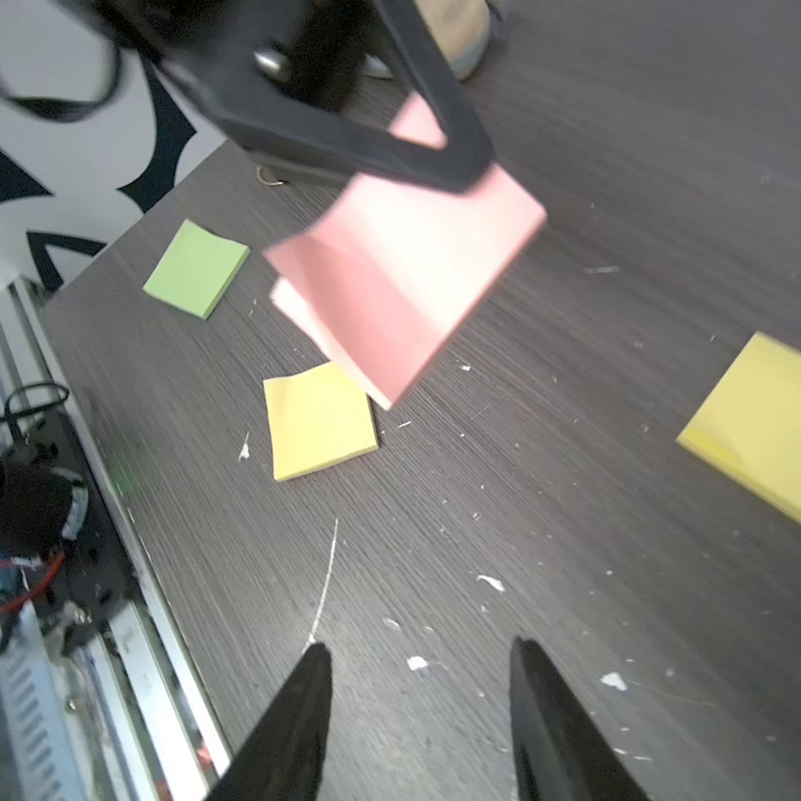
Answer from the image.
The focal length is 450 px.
how far the curled pink page at pixel x=401, y=259 from gripper fingers
(in cm) Format: JSON

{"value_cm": 10}

